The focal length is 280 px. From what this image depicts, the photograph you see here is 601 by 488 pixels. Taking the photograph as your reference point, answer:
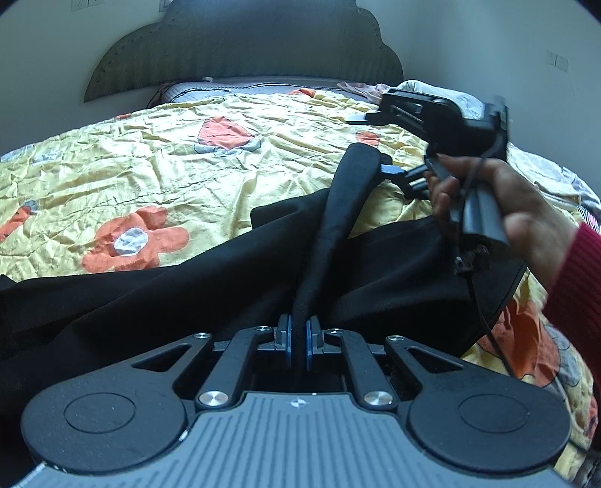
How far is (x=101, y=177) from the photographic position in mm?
288

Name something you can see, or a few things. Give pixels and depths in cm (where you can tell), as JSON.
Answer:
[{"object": "red sleeve", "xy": [577, 297]}, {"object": "dark padded headboard", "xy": [244, 45], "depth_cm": 110.2}, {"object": "yellow flowered bedspread", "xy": [150, 165], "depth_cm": 31.9}]

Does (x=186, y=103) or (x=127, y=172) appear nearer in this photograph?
(x=127, y=172)

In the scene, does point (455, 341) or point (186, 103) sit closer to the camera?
point (455, 341)

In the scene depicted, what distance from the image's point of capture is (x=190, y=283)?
0.498 feet

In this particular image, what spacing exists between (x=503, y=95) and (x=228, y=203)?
1.925 metres

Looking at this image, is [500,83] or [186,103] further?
[500,83]

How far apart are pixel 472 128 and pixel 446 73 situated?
6.549 ft

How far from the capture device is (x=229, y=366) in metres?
0.074

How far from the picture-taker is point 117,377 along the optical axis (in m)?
0.061

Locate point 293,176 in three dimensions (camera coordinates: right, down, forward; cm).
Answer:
(-0.4, -8.9, 32.6)

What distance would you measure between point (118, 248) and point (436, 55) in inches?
88.90

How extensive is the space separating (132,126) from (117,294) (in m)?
0.452

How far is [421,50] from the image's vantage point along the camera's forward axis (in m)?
1.570

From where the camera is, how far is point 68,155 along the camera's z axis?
0.341m

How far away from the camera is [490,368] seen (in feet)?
0.504

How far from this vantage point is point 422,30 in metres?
1.468

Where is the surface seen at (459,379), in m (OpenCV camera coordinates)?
(0.045, 0.036, 0.062)
